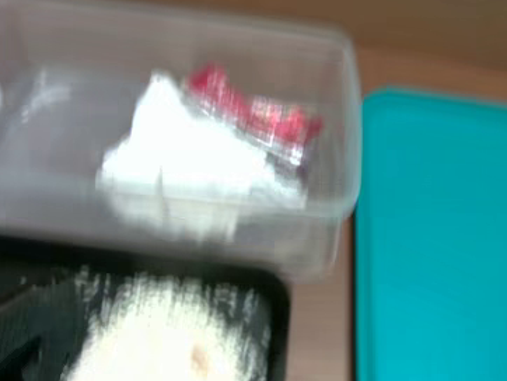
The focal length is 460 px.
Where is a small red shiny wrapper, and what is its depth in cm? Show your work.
Position in the image: (276, 123)
Opposite edges: (191, 78), (309, 144)
Apparent size = √((309 − 191)² + (144 − 78)²) = 135 px
Physical size ≈ 12.4 cm
Depth = focal length × physical size / apparent size = 460 × 12.4 / 135 = 42.3 cm
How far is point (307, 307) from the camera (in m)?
0.357
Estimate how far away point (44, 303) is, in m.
0.082
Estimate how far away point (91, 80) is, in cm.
45.3
